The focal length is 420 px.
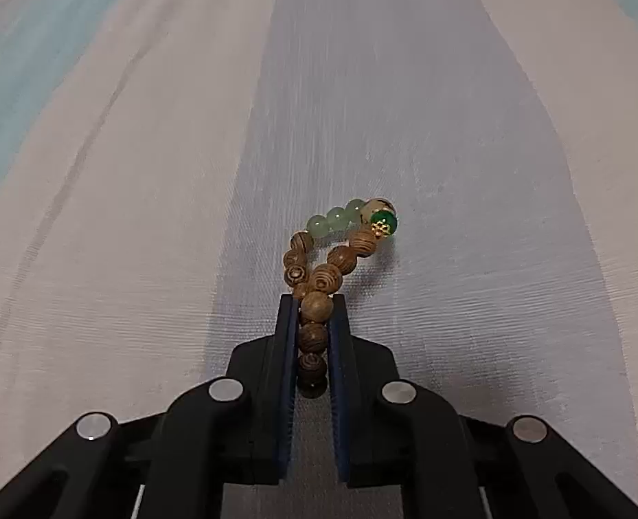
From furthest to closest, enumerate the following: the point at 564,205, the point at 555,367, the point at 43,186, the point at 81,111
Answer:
the point at 81,111 → the point at 43,186 → the point at 564,205 → the point at 555,367

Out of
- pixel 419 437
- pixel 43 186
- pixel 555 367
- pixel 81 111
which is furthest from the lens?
pixel 81 111

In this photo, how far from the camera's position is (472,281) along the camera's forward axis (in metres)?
0.145

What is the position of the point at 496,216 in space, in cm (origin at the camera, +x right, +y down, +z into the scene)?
(7.0, -1.5, 15.6)

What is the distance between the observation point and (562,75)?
7.72 inches

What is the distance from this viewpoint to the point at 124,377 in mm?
136

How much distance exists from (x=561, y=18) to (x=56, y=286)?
1.125 ft

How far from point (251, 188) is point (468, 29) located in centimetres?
17.1

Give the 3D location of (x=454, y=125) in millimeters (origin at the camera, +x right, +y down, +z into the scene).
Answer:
(64, -61, 182)

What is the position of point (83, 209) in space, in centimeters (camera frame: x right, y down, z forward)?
(-10.9, -2.0, 17.4)

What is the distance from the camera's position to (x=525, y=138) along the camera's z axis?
0.574 ft

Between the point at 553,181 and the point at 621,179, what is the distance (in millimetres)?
40

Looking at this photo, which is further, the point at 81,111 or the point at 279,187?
the point at 81,111

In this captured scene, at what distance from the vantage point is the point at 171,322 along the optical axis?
0.475ft

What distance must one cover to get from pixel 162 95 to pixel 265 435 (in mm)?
198

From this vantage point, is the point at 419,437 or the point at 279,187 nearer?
the point at 419,437

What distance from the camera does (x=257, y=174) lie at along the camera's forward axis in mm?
175

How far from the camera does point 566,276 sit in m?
0.141

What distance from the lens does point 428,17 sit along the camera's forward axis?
229 millimetres

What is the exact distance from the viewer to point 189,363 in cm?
13.7

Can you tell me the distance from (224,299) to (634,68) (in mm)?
280

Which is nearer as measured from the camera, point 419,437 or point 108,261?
point 419,437

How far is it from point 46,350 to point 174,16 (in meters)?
0.240
